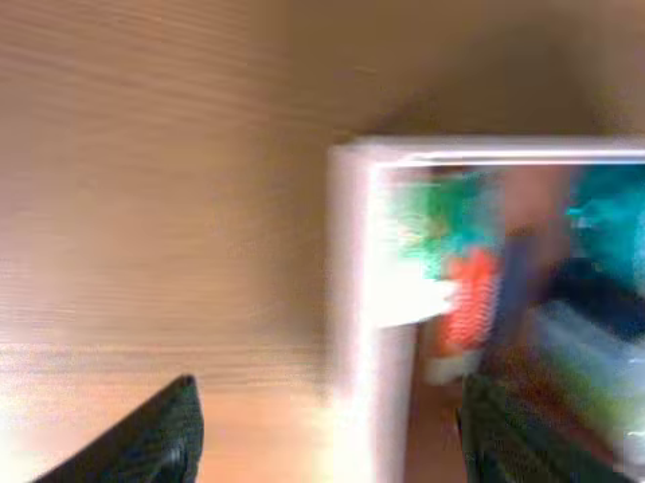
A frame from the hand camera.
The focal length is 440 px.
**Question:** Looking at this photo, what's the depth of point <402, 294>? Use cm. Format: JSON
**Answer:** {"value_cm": 25.1}

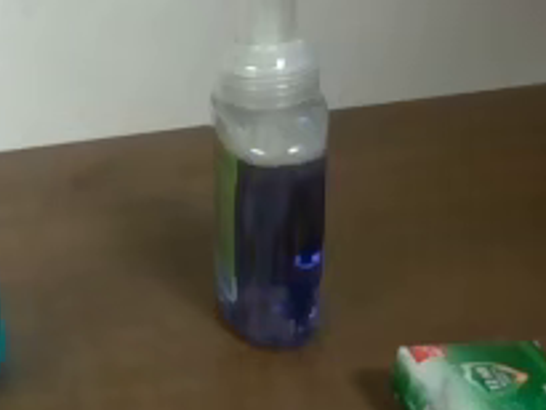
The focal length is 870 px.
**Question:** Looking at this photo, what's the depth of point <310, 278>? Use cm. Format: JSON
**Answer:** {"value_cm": 39.5}

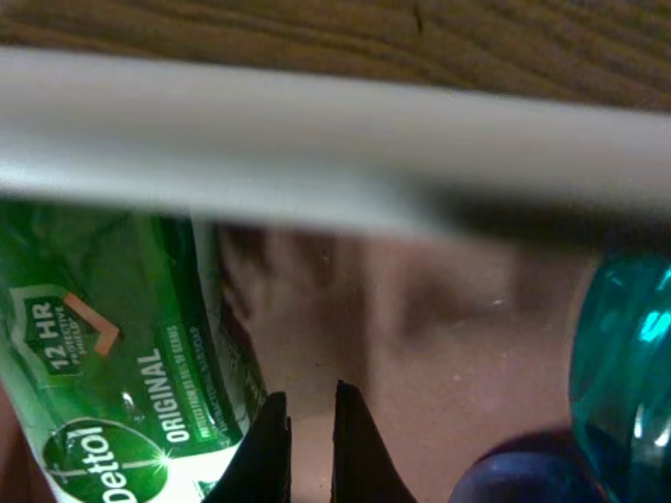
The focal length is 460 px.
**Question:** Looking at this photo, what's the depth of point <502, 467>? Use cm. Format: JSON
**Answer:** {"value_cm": 13.2}

